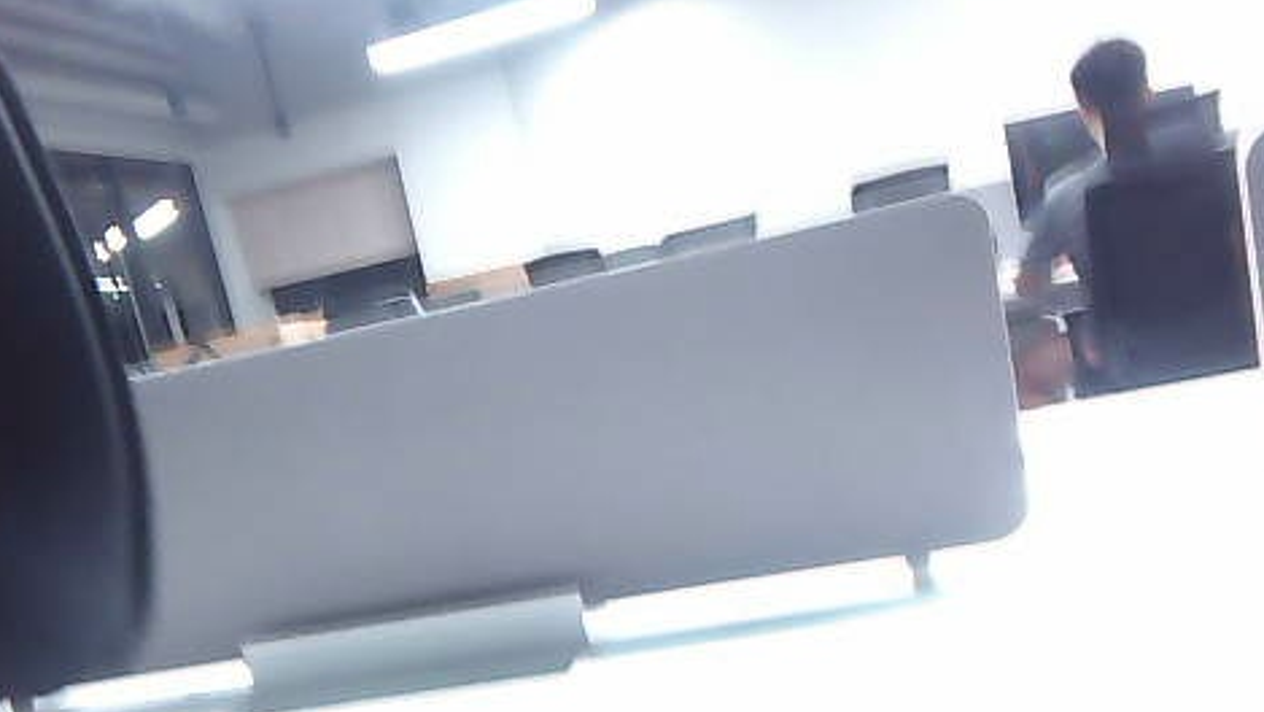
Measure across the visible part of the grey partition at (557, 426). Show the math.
True size ≈ 29.5 cm
Edge pixels: (535, 292), (585, 590)
Size in pixels = sqrt((585 - 535)^2 + (590 - 292)^2) = 302 px
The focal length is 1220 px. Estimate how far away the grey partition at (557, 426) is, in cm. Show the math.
Distance from the camera = focal length * true size / size in pixels = 1220 * 29.5 / 302 = 119.2 cm
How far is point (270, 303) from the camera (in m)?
6.883
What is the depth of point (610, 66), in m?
6.076
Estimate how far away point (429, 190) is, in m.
6.586
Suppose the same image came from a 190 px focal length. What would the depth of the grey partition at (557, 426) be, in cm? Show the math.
Distance from the camera = focal length * true size / size in pixels = 190 * 29.5 / 302 = 18.6 cm
